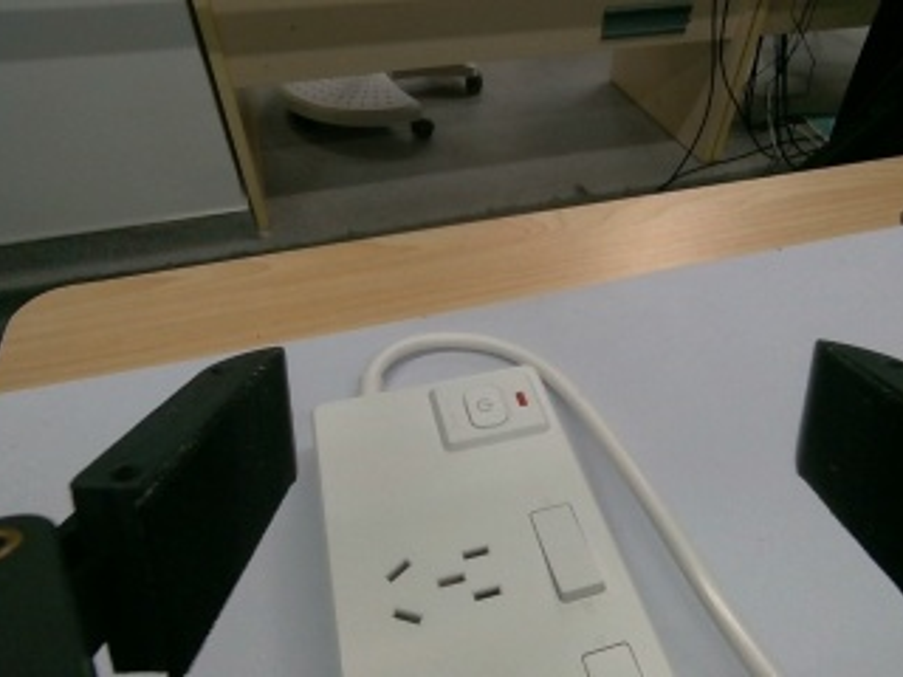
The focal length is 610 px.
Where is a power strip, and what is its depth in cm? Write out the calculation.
Pixel: (483, 590)
Opposite edges: (328, 551), (602, 520)
Span in pixels = √((602 − 328)² + (551 − 520)²) = 276 px
Real span ≈ 8.6 cm
Distance = focal length × real span / span in pixels = 610 × 8.6 / 276 = 19.0 cm
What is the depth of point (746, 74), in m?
1.471
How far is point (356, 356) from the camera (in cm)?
27.5
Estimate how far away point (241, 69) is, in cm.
116.7
